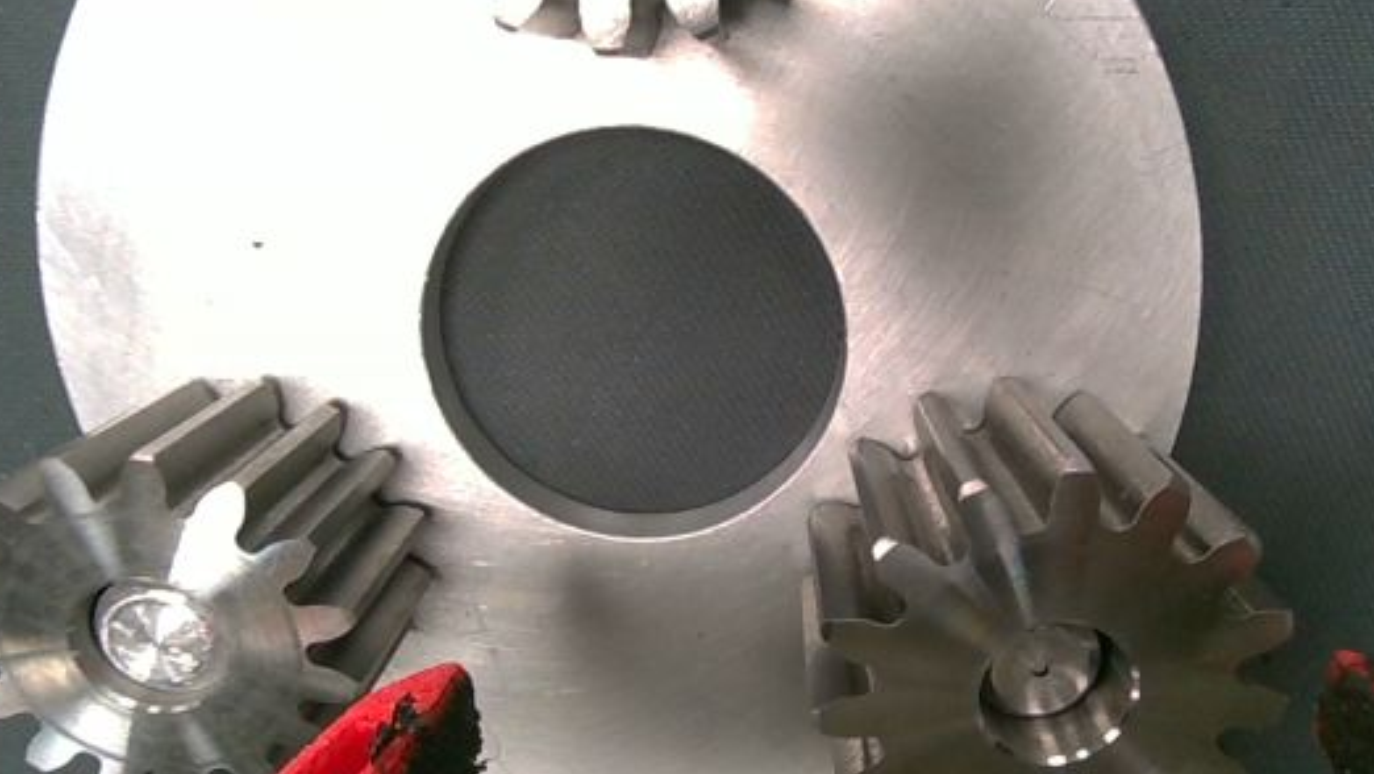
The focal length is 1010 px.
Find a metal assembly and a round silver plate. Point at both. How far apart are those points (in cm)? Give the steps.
Metal assembly: at (1041, 604), depth ≈ 9.9 cm
Round silver plate: at (285, 98), depth ≈ 11.0 cm
Gap across the image ≈ 9.6 cm
Depth gap = 11.0 − 9.9 = 1.1 cm
Distance = √(gap across the image² + depth gap²) = √(9.6² + 1.1²) = 9.7 cm
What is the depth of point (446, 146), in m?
0.113
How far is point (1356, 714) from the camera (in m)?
0.091
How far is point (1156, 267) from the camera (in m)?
0.121
